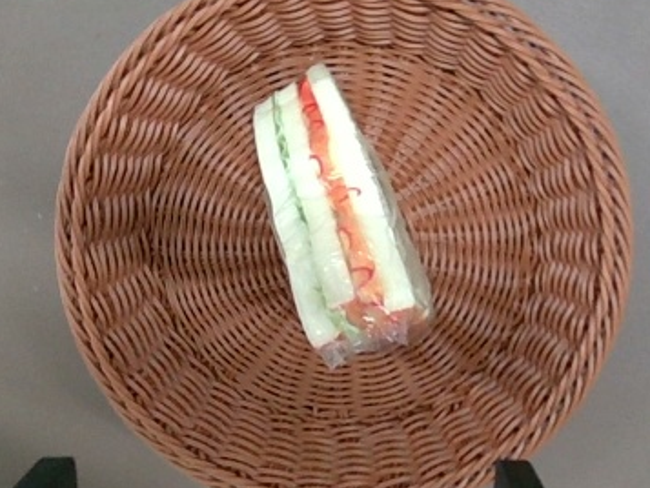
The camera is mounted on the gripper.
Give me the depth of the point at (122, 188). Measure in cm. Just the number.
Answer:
38.2
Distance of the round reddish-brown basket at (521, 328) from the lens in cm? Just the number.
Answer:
39.8
